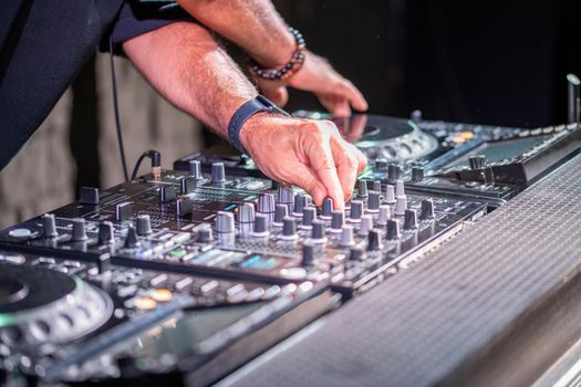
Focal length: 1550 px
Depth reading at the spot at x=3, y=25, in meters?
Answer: Close to 1.85 m.
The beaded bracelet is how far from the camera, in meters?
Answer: 2.17 m or so.
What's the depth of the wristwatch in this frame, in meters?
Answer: It's 1.83 m away.
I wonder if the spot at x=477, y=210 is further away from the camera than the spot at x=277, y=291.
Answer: Yes.
